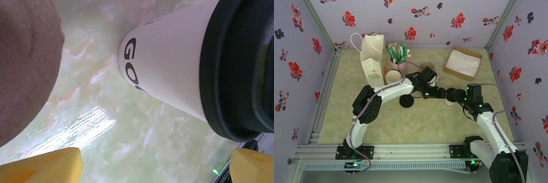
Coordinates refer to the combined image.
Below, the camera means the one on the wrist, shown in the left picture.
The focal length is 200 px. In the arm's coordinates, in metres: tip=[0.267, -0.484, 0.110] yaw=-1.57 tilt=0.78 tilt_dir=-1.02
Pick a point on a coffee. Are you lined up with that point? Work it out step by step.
Coffee: at (168, 70)
Where the gripper would land if lowered vertically: (84, 106)
Offset right in the image ≈ 0.019 m
Offset up in the image ≈ 0.034 m
Image right, in the arm's axes = (cos(yaw), sin(yaw)) = (cos(-1.57), sin(-1.57)) = (0.001, -1.000)
Image up, in the arm's axes = (-sin(yaw), cos(yaw)) = (1.000, 0.001)
Move = offset right * image right + offset up * image up = 0.019 * (0.001, -1.000) + 0.034 * (1.000, 0.001) = (0.034, -0.019) m
Target = tip + move = (0.267, -0.484) + (0.034, -0.019) = (0.301, -0.503) m
Length of the move = sqrt(0.034^2 + (-0.019)^2) = 0.039 m
Lined up (within 0.02 m)? 0.039 >= 0.02, so no
